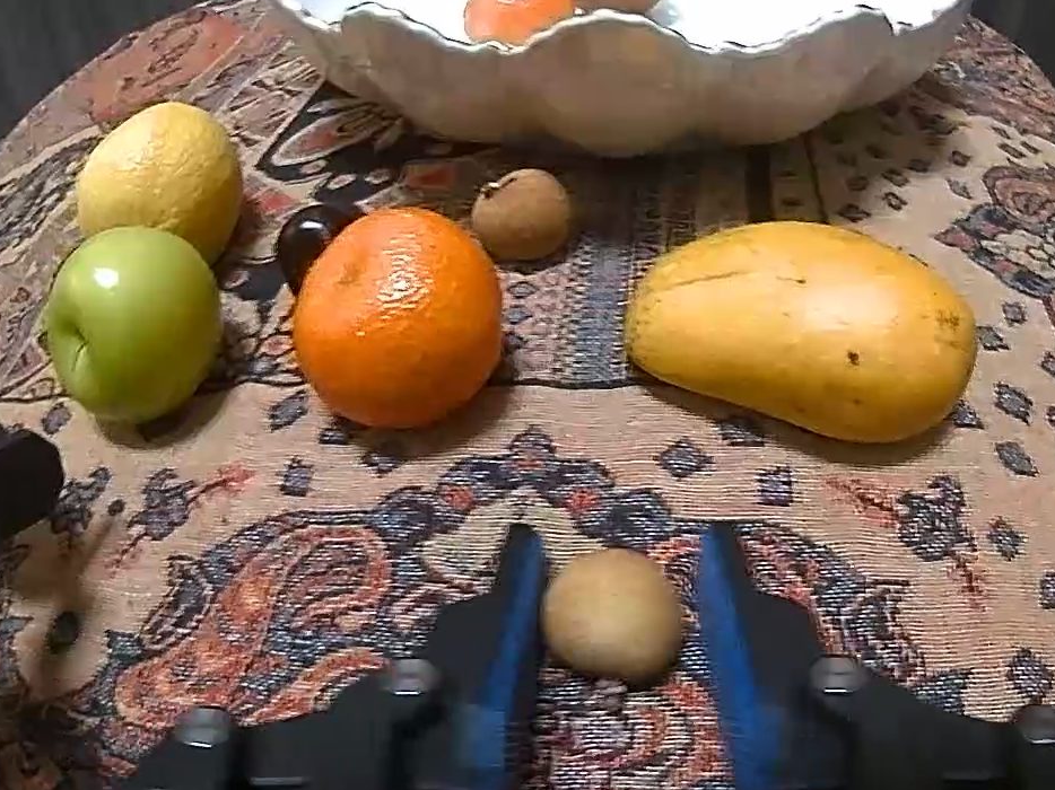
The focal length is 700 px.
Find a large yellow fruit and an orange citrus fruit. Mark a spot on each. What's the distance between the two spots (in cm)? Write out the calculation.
Large yellow fruit: at (825, 331), depth ≈ 12.8 cm
Orange citrus fruit: at (398, 310), depth ≈ 12.7 cm
Offset across the image ≈ 8.1 cm
Depth offset = 12.8 − 12.7 = 0.1 cm
Total distance = √(offset across the image² + depth offset²) = √(8.1² + 0.1²) = 8.1 cm
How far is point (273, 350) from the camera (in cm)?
16.6
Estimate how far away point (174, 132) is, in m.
0.160
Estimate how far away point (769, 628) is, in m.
0.092
